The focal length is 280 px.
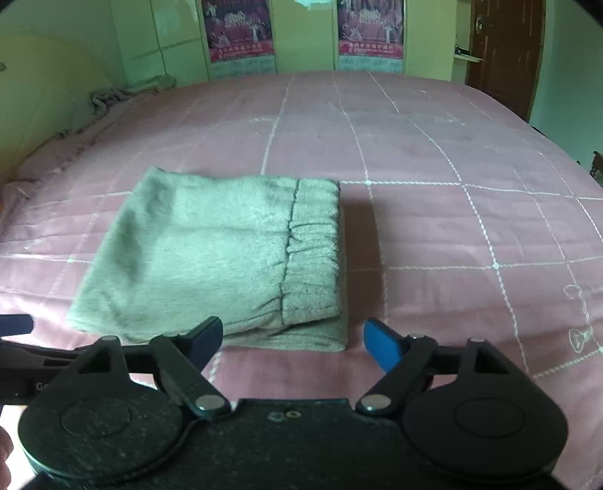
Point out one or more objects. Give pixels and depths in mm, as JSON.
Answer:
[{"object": "wide bed", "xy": [433, 158], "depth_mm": 428}, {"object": "grey fleece pants", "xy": [226, 256], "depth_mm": 251}]

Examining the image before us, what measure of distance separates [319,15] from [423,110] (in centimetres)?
109.4

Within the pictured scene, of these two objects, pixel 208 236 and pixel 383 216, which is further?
pixel 383 216

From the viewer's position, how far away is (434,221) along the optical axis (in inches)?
12.84

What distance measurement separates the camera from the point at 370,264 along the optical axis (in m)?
0.288

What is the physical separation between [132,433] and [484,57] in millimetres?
2585

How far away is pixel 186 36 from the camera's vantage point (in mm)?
1168

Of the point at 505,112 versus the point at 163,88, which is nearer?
the point at 505,112

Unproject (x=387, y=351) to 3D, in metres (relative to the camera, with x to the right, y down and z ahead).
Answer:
(0.034, 0.037, 0.101)

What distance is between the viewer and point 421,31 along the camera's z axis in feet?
3.682

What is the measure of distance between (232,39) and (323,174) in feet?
4.709

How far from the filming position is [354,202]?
35.9 centimetres

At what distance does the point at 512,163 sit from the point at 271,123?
51.7cm

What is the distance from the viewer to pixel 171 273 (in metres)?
0.261

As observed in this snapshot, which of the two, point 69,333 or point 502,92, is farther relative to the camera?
point 502,92

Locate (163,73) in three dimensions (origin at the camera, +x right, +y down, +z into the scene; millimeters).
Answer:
(-842, -1136, 1330)

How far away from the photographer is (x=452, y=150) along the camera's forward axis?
449mm

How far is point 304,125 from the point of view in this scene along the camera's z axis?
541 mm
